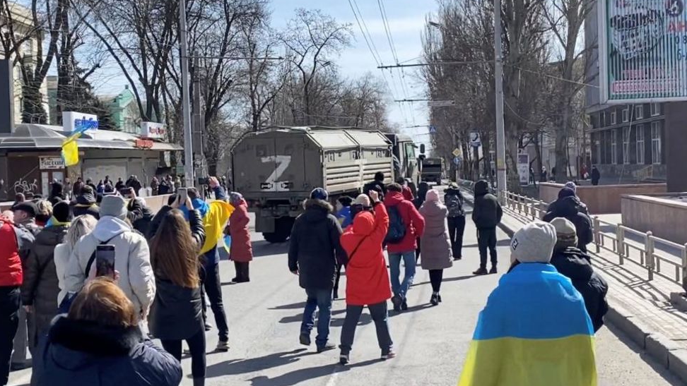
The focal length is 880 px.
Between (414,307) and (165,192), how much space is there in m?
30.3

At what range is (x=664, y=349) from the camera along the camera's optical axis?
8788 millimetres

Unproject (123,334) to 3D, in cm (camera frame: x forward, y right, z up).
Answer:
(343, -87, -56)

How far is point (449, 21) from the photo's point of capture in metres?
53.1

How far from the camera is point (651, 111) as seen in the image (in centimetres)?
5740

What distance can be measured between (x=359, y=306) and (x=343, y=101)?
6930cm

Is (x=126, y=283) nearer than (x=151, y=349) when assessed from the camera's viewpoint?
No

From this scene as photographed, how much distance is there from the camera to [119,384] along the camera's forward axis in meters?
3.43

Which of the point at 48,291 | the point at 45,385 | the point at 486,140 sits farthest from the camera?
the point at 486,140

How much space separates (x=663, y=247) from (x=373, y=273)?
12.5 meters

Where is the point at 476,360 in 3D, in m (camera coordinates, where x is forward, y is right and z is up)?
(3.87, 0.59, -0.74)

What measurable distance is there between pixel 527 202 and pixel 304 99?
113ft

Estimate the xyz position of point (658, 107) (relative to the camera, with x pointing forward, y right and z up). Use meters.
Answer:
(56.34, 20.07, 5.45)

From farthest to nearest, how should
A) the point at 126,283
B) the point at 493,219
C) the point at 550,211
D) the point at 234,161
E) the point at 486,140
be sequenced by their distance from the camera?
the point at 486,140, the point at 234,161, the point at 493,219, the point at 550,211, the point at 126,283

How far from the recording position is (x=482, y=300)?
12.9 m

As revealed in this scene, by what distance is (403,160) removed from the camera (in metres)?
40.4

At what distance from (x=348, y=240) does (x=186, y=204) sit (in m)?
1.87

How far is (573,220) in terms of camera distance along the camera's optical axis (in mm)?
12513

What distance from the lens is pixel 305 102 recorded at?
58087 millimetres

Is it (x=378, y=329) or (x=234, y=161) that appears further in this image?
(x=234, y=161)

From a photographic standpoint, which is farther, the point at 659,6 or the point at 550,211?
the point at 659,6

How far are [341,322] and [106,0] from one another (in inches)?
1255

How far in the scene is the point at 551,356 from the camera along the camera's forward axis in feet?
12.8
